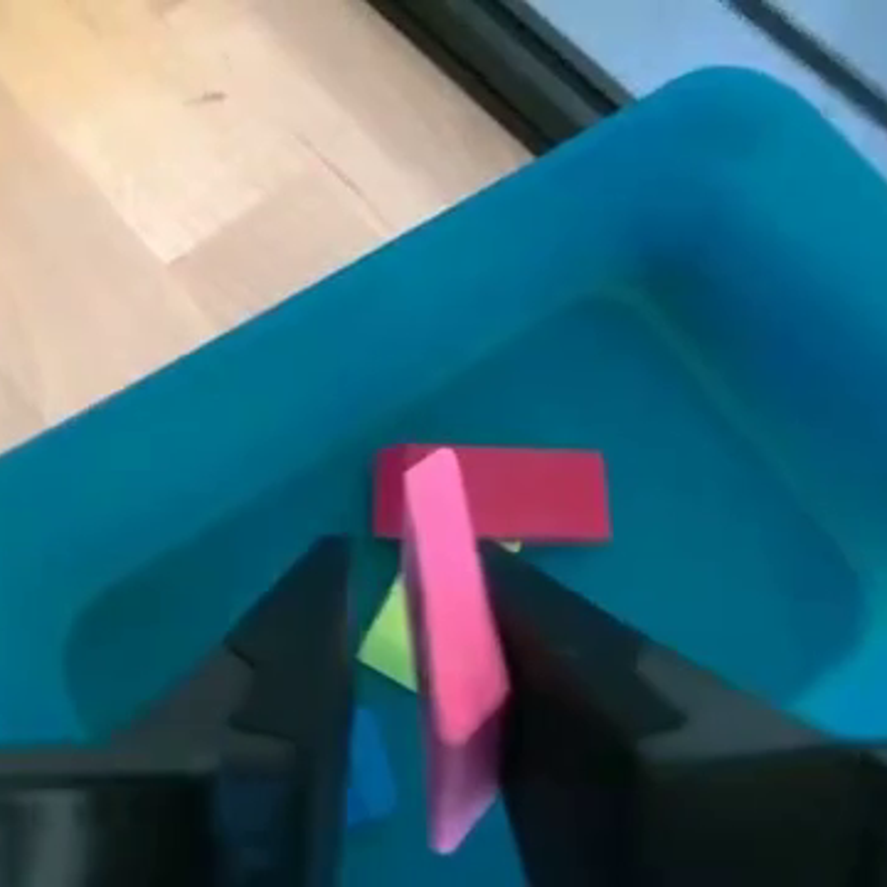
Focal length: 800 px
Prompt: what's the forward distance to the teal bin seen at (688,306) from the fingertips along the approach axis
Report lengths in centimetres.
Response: approx. 9.7 cm

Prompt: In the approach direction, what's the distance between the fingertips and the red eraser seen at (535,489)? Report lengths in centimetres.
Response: approx. 5.8 cm

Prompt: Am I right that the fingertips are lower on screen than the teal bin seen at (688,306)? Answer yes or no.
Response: yes

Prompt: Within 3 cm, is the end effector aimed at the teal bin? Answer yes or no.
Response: no

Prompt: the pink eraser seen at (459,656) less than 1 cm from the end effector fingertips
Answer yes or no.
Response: no

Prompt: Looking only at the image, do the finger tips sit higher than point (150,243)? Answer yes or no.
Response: no

